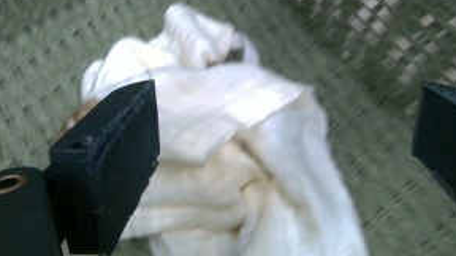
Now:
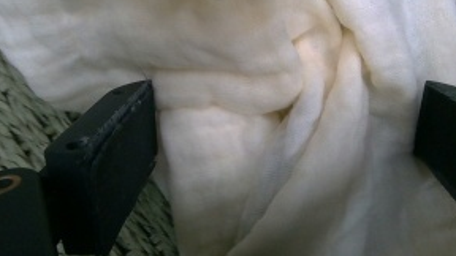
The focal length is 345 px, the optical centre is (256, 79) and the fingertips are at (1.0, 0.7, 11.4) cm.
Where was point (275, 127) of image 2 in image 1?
[234, 239]
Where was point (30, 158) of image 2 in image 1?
out of view
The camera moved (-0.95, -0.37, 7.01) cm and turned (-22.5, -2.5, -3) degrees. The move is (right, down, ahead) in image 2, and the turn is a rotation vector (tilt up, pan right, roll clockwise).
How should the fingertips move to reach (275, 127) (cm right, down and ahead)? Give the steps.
In image 1: (234, 239)
Lens distortion: small, but the point shifts too little to triangulate reliably
Estimated depth ~ 9.2 cm
Right of the camera = (x - centre x) * depth / focal length = (275 - 256) * 9.2 / 345 = 0.5 cm
Down from the camera = (y - centre y) * depth / focal length = (127 - 79) * 9.2 / 345 = 1.3 cm
From the fingertips = (right, down, depth) - fingertips = (0.5, 1.3, 9.2) - (1.0, 0.7, 11.4) = (-0.5, 0.6, -2.2) cm
Between the fingers? yes
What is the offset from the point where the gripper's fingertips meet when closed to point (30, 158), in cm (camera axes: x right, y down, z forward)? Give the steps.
In image 1: out of view, so can't triangulate
Estimated depth ~ 12.0 cm
Right of the camera = (x - centre x) * depth / focal length = (30 - 256) * 12.0 / 345 = -7.9 cm
Down from the camera = (y - centre y) * depth / focal length = (158 - 79) * 12.0 / 345 = 2.7 cm
From the fingertips = (right, down, depth) - fingertips = (-7.9, 2.7, 12.0) - (1.0, 0.7, 11.4) = (-8.9, 2.0, 0.6) cm
Between the fingers? no
